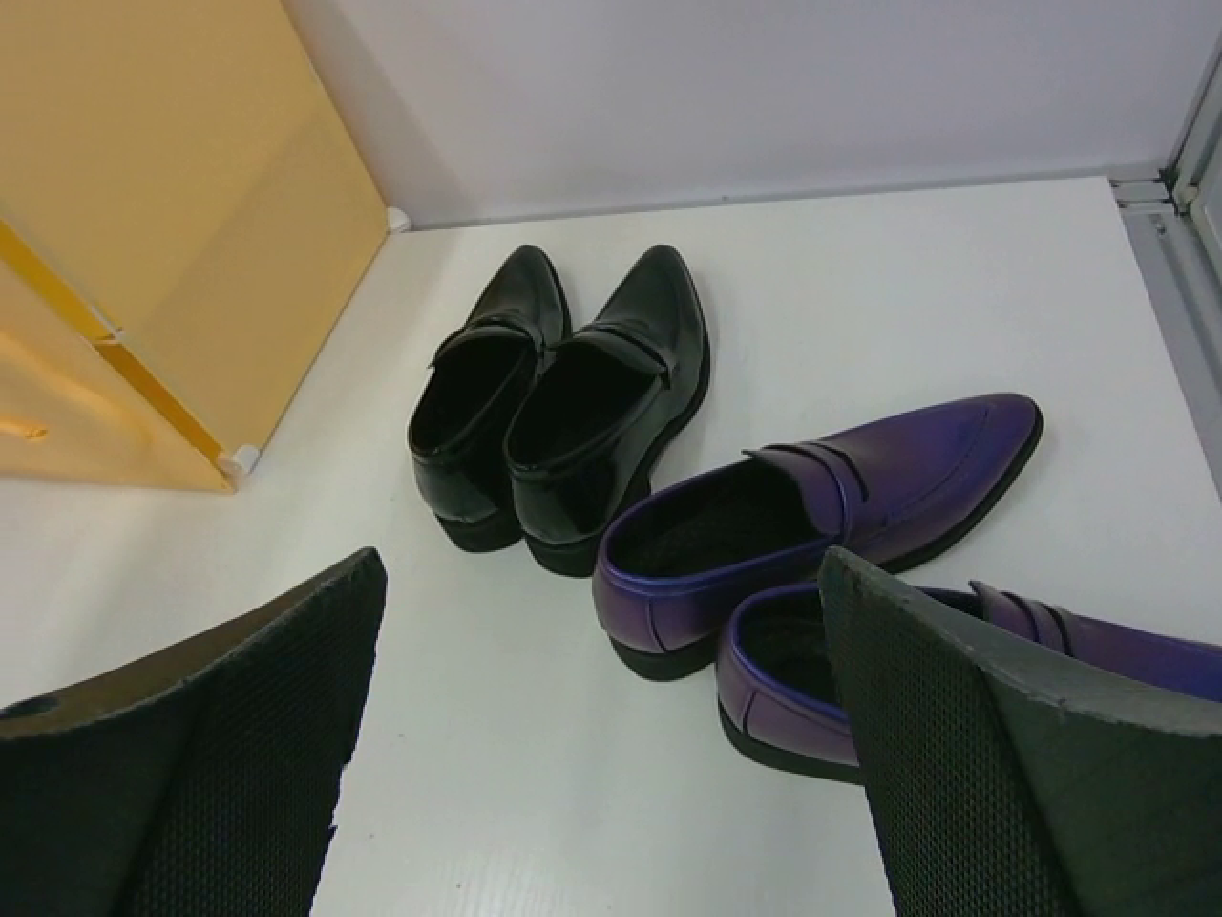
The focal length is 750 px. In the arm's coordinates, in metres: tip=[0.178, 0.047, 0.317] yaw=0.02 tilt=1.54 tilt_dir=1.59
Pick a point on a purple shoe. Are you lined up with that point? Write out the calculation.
Purple shoe: pixel (783, 715)
Going straight down, the gripper lands at: (741, 865)
Gap right in the image ≈ 0.033 m
Gap up in the image ≈ 0.049 m
Image right, in the arm's axes = (cos(yaw), sin(yaw)) = (cos(0.02), sin(0.02)) = (1.000, 0.020)
Image up, in the arm's axes = (-sin(yaw), cos(yaw)) = (-0.020, 1.000)
Move = gap right × image right + gap up × image up = 0.033 × (1.000, 0.020) + 0.049 × (-0.020, 1.000) = (0.032, 0.050) m
Goal = tip + move = (0.178, 0.047) + (0.032, 0.050) = (0.210, 0.097) m
Length of the move = √(0.032² + 0.050²) = 0.059 m
Lined up (within 0.02 m)? 0.059 ≥ 0.02, so no
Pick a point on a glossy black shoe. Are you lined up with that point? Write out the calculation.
Glossy black shoe: pixel (485, 367)
Going straight down, the gripper lands at: (741, 865)
Gap right in the image ≈ -0.137 m
Gap up in the image ≈ 0.314 m
Image right, in the arm's axes = (cos(yaw), sin(yaw)) = (cos(0.02), sin(0.02)) = (1.000, 0.020)
Image up, in the arm's axes = (-sin(yaw), cos(yaw)) = (-0.020, 1.000)
Move = gap right × image right + gap up × image up = -0.137 × (1.000, 0.020) + 0.314 × (-0.020, 1.000) = (-0.143, 0.311) m
Goal = tip + move = (0.178, 0.047) + (-0.143, 0.311) = (0.035, 0.358) m
Length of the move = √((-0.143)² + 0.311²) = 0.342 m
Lined up (within 0.02 m)? 0.342 ≥ 0.02, so no
